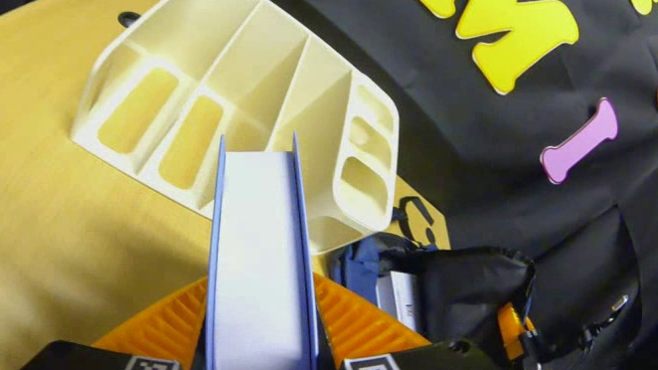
Measured from the camera, the farther of the surface at (x=391, y=332) and the surface at (x=238, y=44) is the surface at (x=238, y=44).
Measured from the camera, the surface at (x=255, y=283) is 10.9 cm away.
The distance between the camera and the surface at (x=143, y=147) comes out to 30.0 cm.
